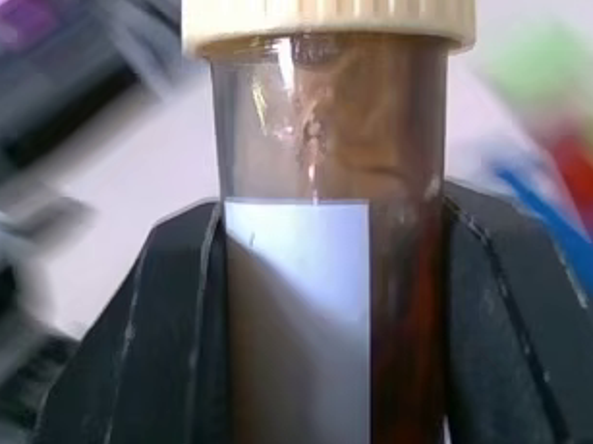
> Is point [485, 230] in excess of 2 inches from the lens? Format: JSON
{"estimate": true}
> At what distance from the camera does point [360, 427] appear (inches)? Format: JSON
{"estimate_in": 3.1}
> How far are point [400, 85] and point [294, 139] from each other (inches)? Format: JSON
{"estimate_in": 0.5}
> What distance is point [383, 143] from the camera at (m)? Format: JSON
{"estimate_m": 0.076}
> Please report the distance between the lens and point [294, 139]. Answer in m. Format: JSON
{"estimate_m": 0.077}
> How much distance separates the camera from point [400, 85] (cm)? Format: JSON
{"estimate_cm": 7.7}
